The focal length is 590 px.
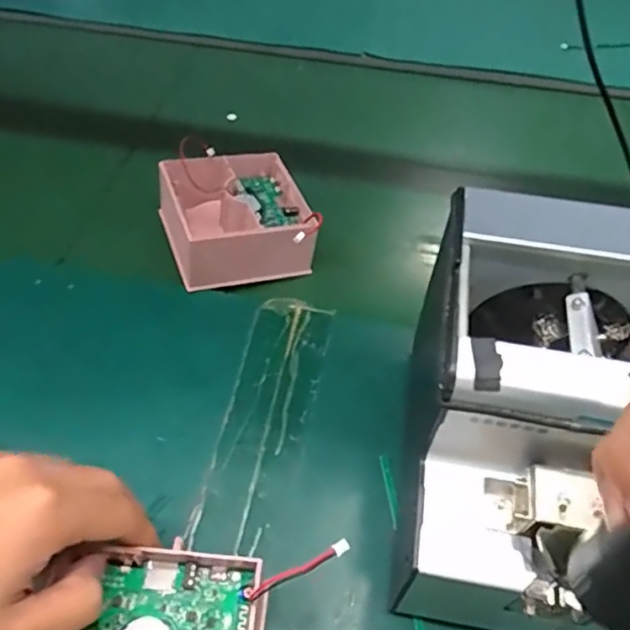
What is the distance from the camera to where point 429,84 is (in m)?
0.724

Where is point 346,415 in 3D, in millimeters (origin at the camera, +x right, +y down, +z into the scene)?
(20, 67, 387)

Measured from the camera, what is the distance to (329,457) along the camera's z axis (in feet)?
1.222

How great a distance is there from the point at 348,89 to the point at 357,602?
56.9cm

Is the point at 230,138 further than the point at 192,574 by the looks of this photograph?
Yes

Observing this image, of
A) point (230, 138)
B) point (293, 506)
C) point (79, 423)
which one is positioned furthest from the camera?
point (230, 138)

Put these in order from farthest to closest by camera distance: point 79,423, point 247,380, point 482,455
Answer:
point 79,423 → point 247,380 → point 482,455

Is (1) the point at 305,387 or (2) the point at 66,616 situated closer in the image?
(2) the point at 66,616

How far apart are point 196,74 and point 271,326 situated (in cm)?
31.0

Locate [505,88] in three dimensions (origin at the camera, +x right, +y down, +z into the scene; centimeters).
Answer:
(23.1, -27.4, 73.3)

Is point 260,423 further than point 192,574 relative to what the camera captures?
Yes

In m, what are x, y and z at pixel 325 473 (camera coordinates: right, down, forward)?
(0.007, 0.100, 0.366)

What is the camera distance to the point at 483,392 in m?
0.241

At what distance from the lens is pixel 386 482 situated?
36.4 cm

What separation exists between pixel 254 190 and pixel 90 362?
0.616ft

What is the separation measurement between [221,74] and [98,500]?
1.536 feet

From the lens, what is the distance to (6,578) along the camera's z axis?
220 mm

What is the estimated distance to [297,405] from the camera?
0.392 metres

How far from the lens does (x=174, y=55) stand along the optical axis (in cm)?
93.7

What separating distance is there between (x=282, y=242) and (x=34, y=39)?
0.618 metres

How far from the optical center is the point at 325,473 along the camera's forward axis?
366 millimetres

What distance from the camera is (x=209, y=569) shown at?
294mm
